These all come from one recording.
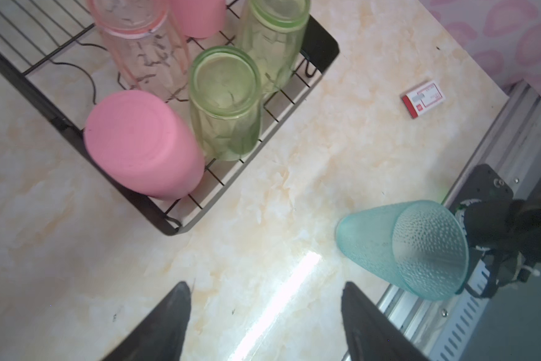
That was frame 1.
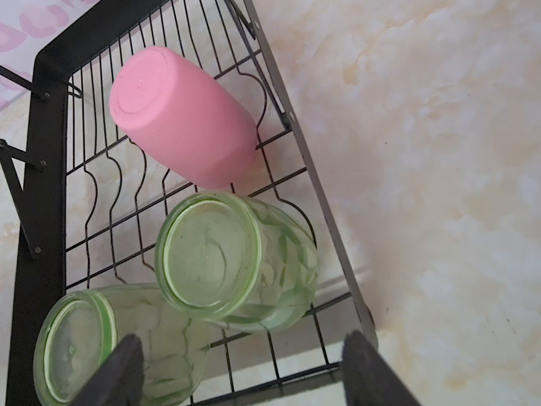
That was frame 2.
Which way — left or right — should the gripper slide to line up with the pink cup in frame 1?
left
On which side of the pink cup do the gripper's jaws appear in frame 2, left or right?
right
